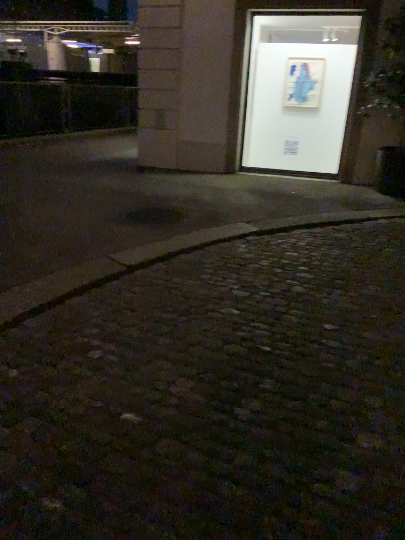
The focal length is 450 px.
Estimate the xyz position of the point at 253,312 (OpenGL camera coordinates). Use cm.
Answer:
(33, -30, -284)

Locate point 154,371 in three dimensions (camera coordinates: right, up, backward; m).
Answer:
(-0.24, -0.54, -2.25)

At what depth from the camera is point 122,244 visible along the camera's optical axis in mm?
3889

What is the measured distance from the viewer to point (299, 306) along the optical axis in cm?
292

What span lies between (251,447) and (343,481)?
0.36 metres

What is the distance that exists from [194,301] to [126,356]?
2.42 feet

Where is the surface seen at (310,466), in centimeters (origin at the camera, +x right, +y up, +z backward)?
(40, -75, -167)

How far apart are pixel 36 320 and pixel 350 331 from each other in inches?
74.0

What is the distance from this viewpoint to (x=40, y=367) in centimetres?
228

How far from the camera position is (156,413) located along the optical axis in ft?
6.43

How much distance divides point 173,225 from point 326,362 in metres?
2.48

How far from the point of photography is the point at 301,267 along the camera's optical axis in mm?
3521

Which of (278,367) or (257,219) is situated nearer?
(278,367)

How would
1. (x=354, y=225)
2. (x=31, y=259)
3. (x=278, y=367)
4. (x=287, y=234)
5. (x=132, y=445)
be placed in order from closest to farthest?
1. (x=132, y=445)
2. (x=278, y=367)
3. (x=31, y=259)
4. (x=287, y=234)
5. (x=354, y=225)

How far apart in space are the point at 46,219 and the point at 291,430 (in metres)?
3.29

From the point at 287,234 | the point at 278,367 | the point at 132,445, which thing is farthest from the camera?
the point at 287,234

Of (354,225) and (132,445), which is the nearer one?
(132,445)

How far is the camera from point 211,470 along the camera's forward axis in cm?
165

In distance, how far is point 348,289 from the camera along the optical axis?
10.3 feet

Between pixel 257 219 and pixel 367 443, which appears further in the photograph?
pixel 257 219

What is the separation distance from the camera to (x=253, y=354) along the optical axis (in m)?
2.39

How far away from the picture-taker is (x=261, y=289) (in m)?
3.16

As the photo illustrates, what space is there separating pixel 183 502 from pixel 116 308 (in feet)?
5.07
